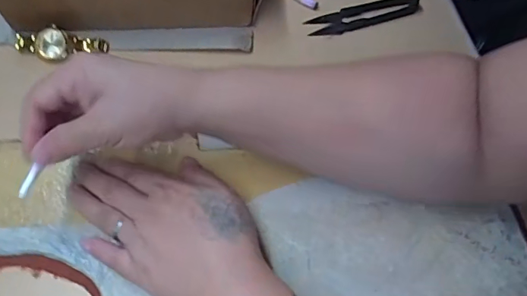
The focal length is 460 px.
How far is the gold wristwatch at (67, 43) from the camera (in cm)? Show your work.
Edges: (19, 52), (100, 37)
Physical span ≈ 7.1 cm
Span in the image = √((100 − 19)² + (52 − 37)²) = 82 px
Distance from the camera = focal length × physical span / span in the image = 460 × 7.1 / 82 = 39.8 cm
